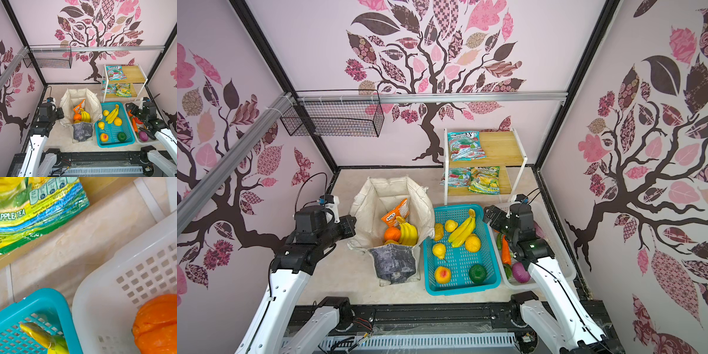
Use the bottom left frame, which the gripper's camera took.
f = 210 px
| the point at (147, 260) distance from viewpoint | 20.7 cm |
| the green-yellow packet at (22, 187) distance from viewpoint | 17.5 cm |
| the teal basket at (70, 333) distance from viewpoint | 19.5 cm |
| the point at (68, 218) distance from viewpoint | 16.4 cm |
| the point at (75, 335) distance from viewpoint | 19.2 cm |
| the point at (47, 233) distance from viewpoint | 17.6 cm |
